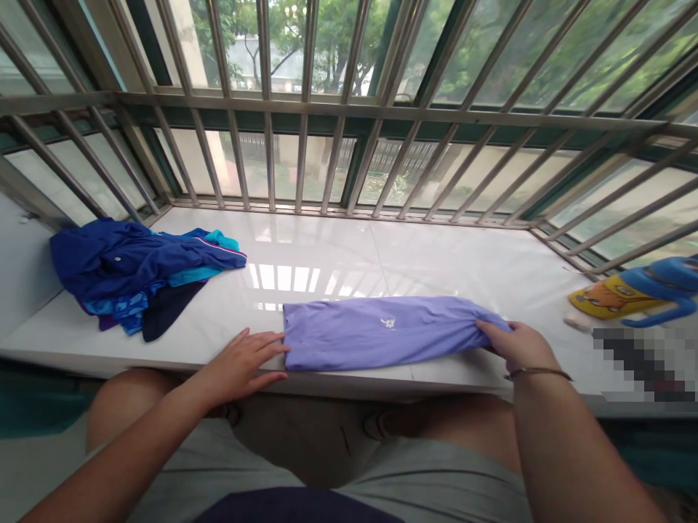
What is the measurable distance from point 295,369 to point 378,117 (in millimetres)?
806

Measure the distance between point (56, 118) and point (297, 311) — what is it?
29.13 inches

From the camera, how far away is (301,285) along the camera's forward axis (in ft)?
4.572

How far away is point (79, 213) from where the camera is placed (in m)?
0.888

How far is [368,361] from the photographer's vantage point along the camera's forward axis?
1.517 feet

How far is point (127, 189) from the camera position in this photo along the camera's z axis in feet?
1.859

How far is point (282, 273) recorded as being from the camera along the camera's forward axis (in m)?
1.308

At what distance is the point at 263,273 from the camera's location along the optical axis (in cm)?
129.8

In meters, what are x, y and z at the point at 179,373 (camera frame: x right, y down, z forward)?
(-0.396, 0.352, 0.471)

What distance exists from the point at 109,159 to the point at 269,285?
1.129m

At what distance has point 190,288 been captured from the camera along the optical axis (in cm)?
48.7

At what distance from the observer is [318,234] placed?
38.57 inches

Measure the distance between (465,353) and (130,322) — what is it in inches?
28.19

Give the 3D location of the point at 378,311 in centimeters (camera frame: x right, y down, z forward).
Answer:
(6.1, 15.6, 56.8)

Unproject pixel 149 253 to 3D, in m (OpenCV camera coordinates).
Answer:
(-0.435, -0.023, 0.412)

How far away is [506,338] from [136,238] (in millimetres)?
832

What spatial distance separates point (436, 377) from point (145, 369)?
24.73 inches

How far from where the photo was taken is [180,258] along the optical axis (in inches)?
17.54
